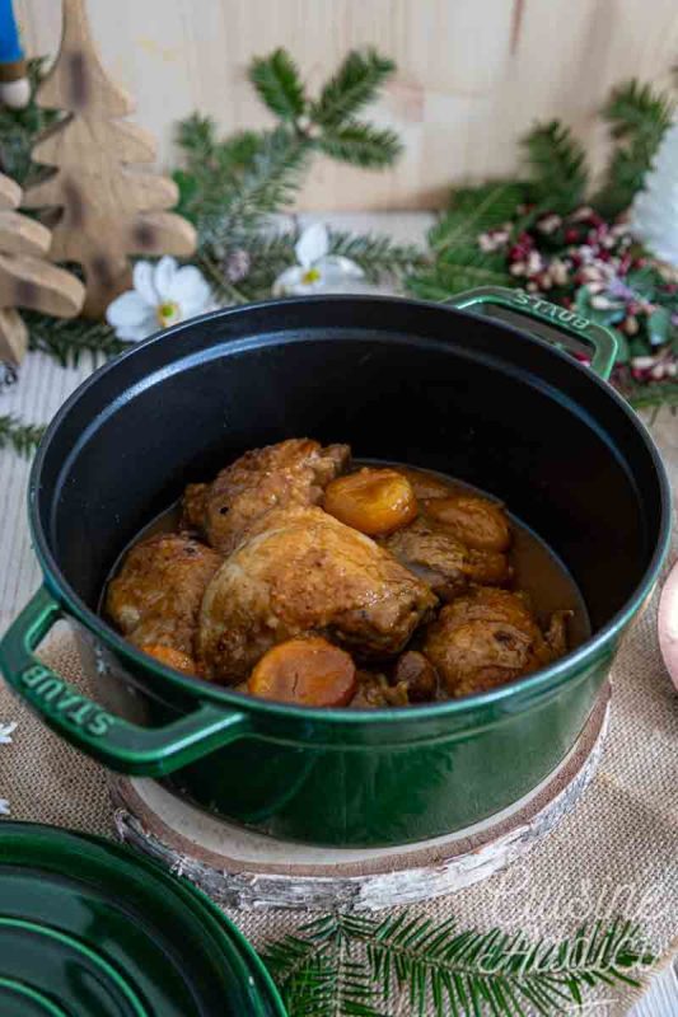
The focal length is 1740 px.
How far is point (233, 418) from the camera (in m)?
0.827
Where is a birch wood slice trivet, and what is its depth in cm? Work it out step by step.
Location: (344, 867)
Edge pixels: (130, 844), (573, 806)
Size in pixels = √((573 - 130)² + (844 - 806)²) = 445 px
True size ≈ 18.4 cm
Depth = focal length · true size / size in pixels = 1740 · 18.4 / 445 = 71.9 cm
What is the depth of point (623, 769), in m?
0.778
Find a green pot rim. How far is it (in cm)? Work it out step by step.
Location: (354, 717)
Edge pixels: (38, 554), (649, 590)
Size in pixels = √((649 - 38)² + (590 - 554)²) = 612 px
True size ≈ 22.2 cm
Depth = focal length · true size / size in pixels = 1740 · 22.2 / 612 = 63.1 cm
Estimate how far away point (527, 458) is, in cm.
81.9
